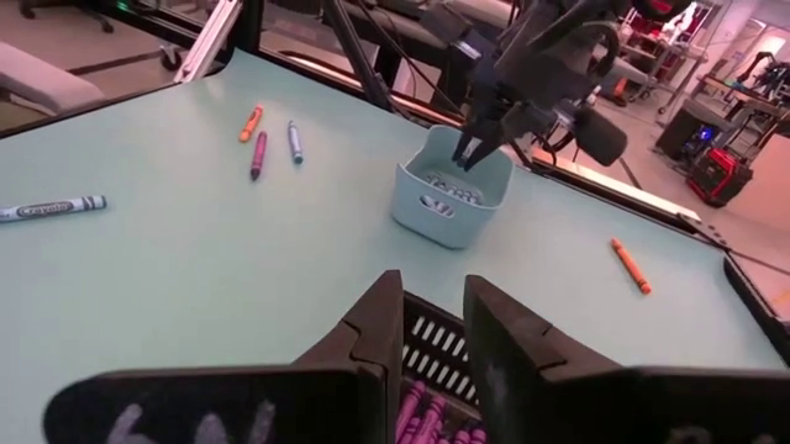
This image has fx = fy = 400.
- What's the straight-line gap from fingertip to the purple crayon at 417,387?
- The Euclidean distance from the gripper fingertips to the purple crayon at 417,387 is 0.155 meters.
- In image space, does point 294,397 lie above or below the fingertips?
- In the image, point 294,397 is below the fingertips.
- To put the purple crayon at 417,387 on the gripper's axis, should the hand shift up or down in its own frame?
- In the gripper's frame, pointing straight at the purple crayon at 417,387 requires the gripper to move down.
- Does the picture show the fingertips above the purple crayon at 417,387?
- Yes.
